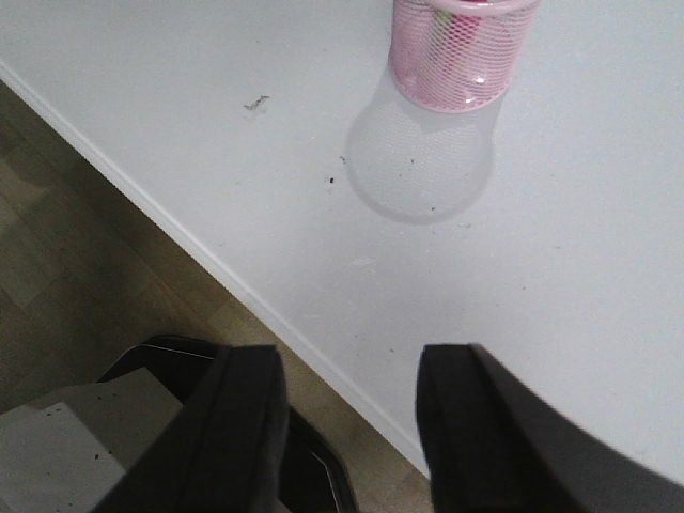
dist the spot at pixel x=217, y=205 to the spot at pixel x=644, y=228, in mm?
255 millimetres
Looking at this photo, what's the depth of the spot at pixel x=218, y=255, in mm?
320 millimetres
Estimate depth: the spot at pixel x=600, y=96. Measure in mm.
330 millimetres
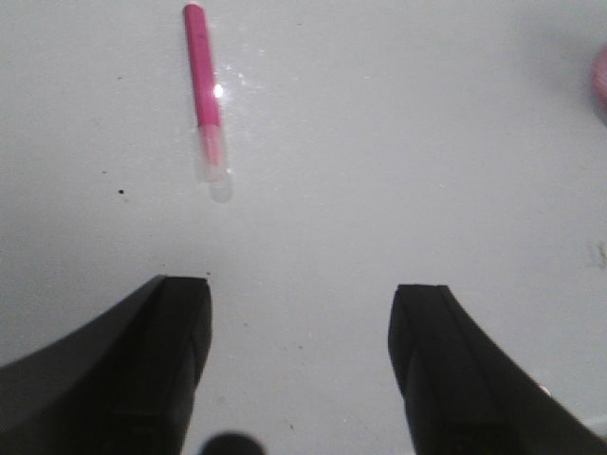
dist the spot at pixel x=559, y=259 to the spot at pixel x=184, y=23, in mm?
301 millimetres
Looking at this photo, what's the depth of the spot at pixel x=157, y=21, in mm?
337 millimetres
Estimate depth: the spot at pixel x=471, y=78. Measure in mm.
334 millimetres
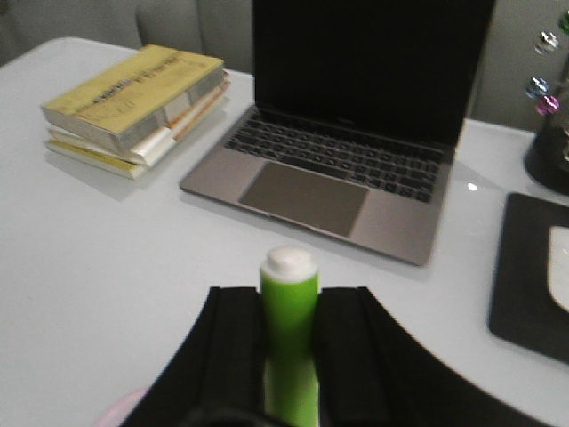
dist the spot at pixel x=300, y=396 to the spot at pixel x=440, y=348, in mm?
294 millimetres
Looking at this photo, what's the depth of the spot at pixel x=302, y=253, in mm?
111 millimetres
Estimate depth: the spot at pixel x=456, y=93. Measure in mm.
550 millimetres
